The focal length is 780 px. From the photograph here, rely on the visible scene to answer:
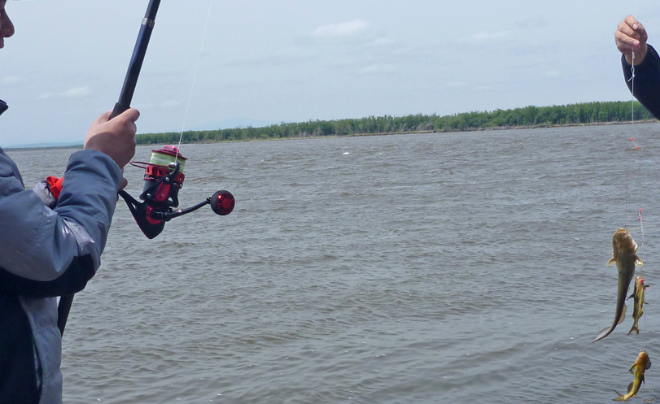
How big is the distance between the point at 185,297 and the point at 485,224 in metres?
7.79

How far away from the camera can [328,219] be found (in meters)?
19.1

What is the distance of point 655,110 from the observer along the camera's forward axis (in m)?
3.46

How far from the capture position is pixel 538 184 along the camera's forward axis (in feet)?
81.1

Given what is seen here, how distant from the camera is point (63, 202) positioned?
206 centimetres

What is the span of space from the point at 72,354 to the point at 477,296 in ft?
18.1

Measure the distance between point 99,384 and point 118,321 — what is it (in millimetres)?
2497

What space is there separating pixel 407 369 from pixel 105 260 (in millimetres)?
9032

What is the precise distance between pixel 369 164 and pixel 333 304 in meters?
28.7

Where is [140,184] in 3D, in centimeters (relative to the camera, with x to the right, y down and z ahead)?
(-699, -64, 2895)

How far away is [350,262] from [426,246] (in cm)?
190

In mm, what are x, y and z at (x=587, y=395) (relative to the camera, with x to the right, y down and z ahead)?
(2444, 1835, 7287)

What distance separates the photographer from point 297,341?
9412 mm

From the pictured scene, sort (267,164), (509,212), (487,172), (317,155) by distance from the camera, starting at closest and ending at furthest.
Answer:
1. (509,212)
2. (487,172)
3. (267,164)
4. (317,155)

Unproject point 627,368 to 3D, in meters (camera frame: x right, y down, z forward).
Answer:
(3.10, 1.74, 8.02)

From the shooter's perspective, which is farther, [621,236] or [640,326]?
[640,326]

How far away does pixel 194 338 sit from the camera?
963cm

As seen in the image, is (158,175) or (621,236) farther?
(621,236)

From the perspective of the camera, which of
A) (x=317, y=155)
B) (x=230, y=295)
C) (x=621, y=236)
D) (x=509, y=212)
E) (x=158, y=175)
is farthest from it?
(x=317, y=155)

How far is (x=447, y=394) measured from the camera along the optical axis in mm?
7413

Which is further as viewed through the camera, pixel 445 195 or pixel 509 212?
pixel 445 195

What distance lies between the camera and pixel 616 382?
25.0 ft

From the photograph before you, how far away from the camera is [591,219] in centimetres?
1731
